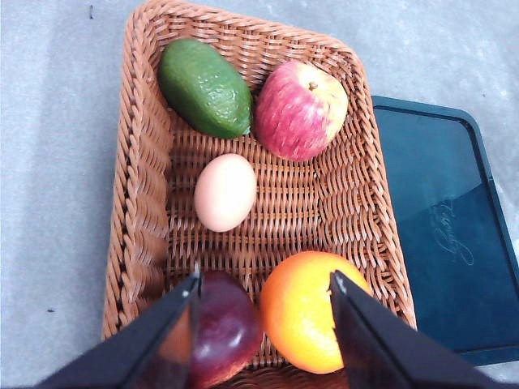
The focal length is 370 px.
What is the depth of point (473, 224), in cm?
39.3
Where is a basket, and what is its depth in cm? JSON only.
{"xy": [139, 186], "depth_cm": 22.8}
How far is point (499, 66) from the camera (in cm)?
52.1
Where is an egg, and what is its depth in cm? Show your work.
Pixel: (225, 192)
Edge pixels: (225, 154), (225, 232)
Size in the image = 232 - 154 = 78 px
Real size ~ 5.7 cm
Depth = focal length * real size / size in the image = 370 * 5.7 / 78 = 27.0 cm
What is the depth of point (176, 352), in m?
0.097
